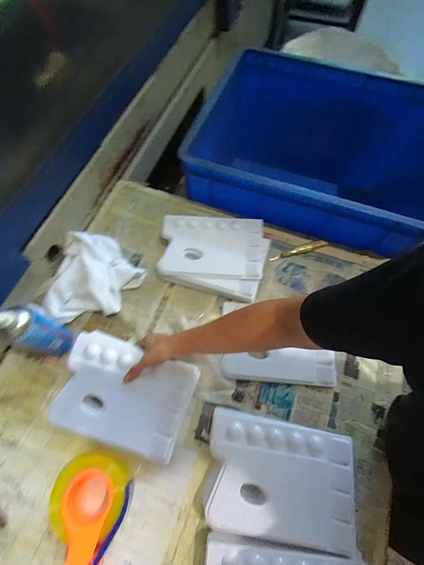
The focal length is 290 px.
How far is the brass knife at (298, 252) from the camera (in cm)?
70.6
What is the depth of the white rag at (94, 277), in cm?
65.2
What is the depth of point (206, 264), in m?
0.665
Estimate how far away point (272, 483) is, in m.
0.468
